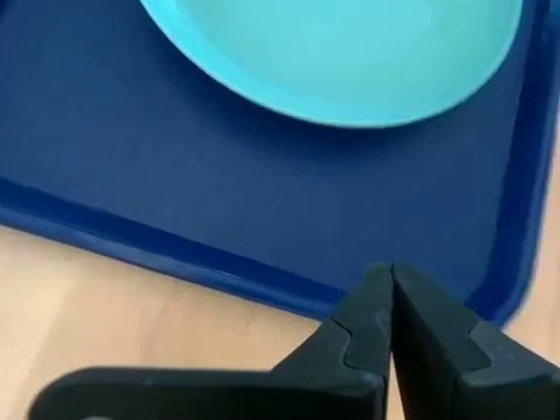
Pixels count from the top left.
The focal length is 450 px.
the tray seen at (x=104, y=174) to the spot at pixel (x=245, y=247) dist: 8.4 centimeters
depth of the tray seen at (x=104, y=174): 25.6 centimeters
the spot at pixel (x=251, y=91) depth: 24.4 centimeters
